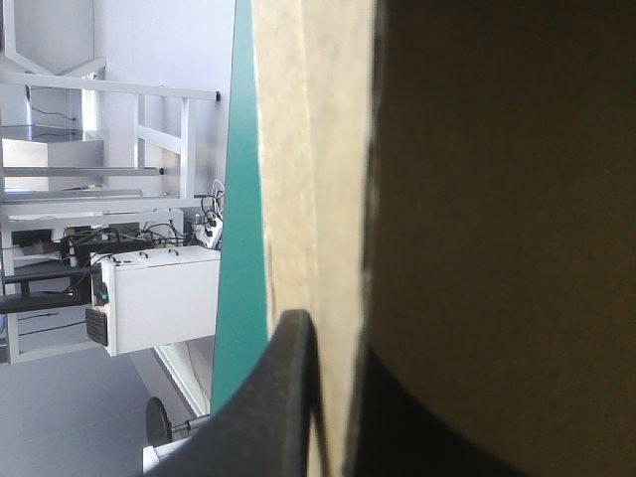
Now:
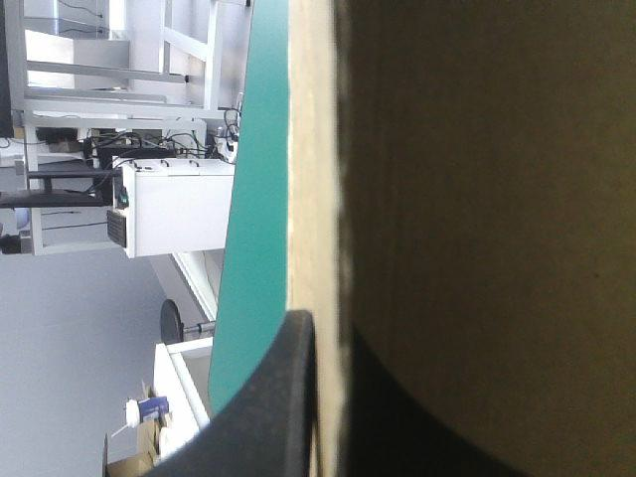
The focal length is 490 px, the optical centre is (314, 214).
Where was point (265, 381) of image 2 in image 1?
on the gripper
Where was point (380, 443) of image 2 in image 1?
on the gripper
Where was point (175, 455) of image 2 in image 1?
on the gripper
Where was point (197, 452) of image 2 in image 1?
on the gripper
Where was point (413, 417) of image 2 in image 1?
on the gripper
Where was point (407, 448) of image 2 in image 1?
on the gripper
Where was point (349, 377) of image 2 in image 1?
on the gripper
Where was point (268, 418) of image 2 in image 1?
on the gripper
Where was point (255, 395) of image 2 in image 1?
on the gripper
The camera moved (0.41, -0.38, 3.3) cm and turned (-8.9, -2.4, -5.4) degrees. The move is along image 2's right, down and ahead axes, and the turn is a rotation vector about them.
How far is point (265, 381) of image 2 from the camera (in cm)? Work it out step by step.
In image 1: it moves with the camera, so can't triangulate
Estimated depth: about 8.4 cm
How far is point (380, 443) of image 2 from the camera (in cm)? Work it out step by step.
In image 1: it moves with the camera, so can't triangulate
Estimated depth: about 6.5 cm
